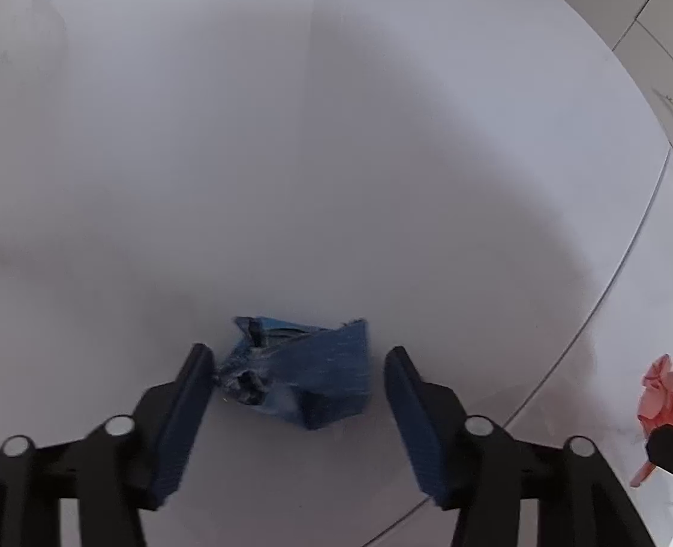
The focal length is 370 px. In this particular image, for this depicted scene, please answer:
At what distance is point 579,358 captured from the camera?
5.49 inches

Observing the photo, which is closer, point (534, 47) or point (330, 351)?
point (330, 351)

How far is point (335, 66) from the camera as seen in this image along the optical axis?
0.17m

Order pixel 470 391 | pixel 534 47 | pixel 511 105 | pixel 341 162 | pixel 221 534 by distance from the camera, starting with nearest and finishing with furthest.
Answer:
pixel 221 534, pixel 470 391, pixel 341 162, pixel 511 105, pixel 534 47

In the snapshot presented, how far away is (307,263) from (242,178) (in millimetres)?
44

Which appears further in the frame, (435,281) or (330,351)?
(435,281)

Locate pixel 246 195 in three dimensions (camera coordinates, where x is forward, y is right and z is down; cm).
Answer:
(13.8, -3.4, -3.0)

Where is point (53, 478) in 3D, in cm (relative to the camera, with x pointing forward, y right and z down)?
(5.6, -6.3, 4.8)

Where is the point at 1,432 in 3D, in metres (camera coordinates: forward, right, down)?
(0.088, -0.126, 0.063)

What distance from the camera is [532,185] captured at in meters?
0.17

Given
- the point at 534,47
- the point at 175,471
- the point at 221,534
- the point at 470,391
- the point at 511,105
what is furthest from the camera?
the point at 534,47

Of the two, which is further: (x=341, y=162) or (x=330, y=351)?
(x=341, y=162)

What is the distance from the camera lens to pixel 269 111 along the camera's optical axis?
0.505 feet

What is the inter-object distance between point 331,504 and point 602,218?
0.20 metres

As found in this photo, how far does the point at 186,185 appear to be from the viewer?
0.443 feet

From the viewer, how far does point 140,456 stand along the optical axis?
0.07 metres

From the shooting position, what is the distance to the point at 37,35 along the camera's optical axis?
158 millimetres

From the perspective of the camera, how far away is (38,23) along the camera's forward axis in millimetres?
163

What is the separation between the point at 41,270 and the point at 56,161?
0.182ft

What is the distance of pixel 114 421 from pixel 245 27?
0.21 meters

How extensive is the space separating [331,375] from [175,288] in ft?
0.20

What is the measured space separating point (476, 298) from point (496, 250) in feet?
0.09

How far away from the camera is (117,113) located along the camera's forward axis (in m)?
0.14
